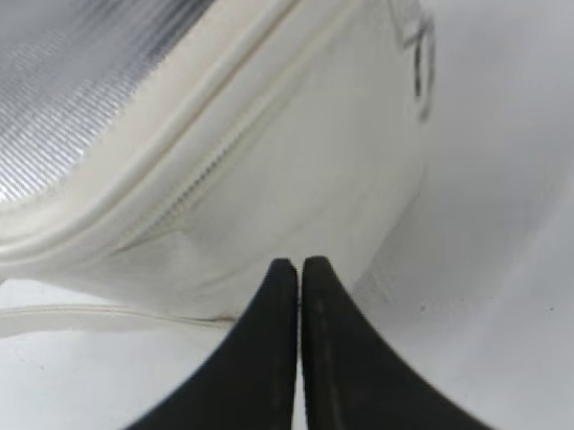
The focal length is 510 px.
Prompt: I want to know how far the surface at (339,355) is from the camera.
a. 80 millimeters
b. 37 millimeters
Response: a

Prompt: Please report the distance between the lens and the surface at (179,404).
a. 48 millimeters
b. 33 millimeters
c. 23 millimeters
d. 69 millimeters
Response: d

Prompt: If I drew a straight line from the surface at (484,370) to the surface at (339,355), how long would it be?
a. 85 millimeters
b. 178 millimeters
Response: a

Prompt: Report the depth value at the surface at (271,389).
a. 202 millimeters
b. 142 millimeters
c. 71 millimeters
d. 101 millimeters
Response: c

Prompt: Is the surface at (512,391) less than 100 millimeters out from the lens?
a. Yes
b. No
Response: b

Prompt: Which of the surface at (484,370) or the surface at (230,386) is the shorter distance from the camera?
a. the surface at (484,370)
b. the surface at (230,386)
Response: b

